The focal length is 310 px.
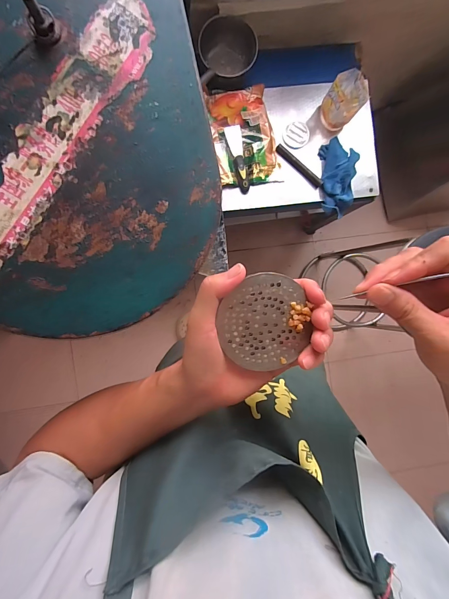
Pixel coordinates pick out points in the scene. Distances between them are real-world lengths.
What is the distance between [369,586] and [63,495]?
263 mm

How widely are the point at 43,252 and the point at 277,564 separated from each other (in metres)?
0.318

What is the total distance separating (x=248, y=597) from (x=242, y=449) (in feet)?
0.332

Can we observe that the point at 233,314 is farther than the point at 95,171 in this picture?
No

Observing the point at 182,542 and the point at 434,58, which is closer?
the point at 182,542

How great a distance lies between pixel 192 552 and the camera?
8.63 inches

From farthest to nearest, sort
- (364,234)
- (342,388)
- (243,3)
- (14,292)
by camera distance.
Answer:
(342,388)
(364,234)
(243,3)
(14,292)

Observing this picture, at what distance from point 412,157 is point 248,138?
2.921 feet

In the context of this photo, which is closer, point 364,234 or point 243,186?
point 243,186

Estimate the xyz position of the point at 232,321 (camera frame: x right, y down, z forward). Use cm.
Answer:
(0.7, 1.8, 25.8)

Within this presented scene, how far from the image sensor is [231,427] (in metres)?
0.338

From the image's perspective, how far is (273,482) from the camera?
0.957ft

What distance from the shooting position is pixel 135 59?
0.298 metres

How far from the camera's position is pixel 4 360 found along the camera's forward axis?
1.421 m

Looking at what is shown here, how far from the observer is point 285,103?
0.952m

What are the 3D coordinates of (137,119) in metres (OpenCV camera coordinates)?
(-0.084, -0.174, 0.300)

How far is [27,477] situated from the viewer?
297 mm

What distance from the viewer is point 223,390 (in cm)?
27.3

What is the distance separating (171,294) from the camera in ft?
1.014

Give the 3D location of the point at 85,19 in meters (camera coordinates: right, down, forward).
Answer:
(-0.131, -0.262, 0.290)

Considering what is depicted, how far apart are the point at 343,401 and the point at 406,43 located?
5.082 ft

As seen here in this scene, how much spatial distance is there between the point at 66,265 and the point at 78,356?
1.248 m

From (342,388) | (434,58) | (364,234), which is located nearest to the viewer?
(434,58)
